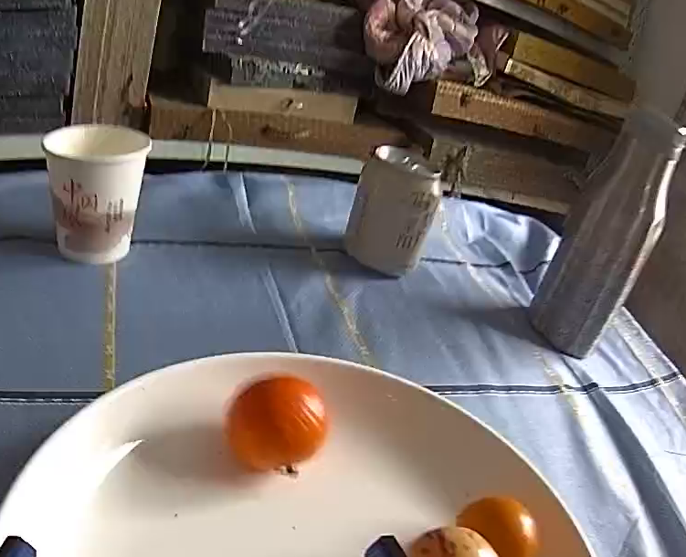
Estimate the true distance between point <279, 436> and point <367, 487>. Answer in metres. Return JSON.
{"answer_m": 0.060}

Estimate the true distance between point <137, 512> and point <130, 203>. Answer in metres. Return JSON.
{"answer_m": 0.224}

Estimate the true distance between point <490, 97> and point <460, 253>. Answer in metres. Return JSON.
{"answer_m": 0.883}

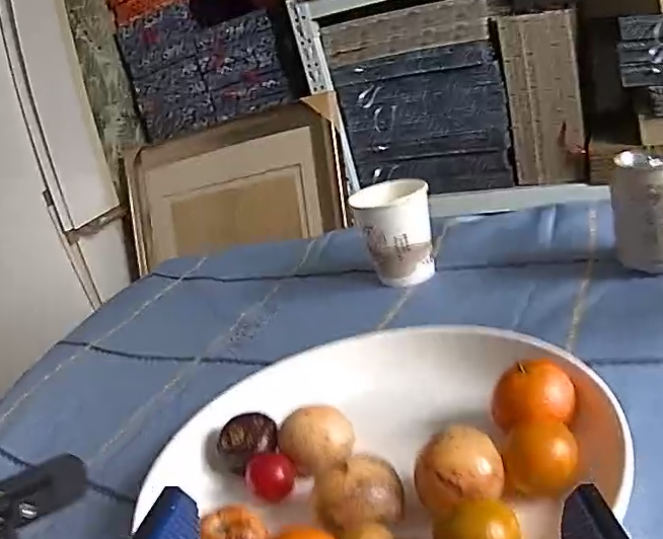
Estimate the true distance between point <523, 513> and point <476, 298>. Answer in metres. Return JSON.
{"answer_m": 0.255}

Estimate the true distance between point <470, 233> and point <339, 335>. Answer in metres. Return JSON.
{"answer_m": 0.196}

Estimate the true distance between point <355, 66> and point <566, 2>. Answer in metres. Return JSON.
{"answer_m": 0.521}

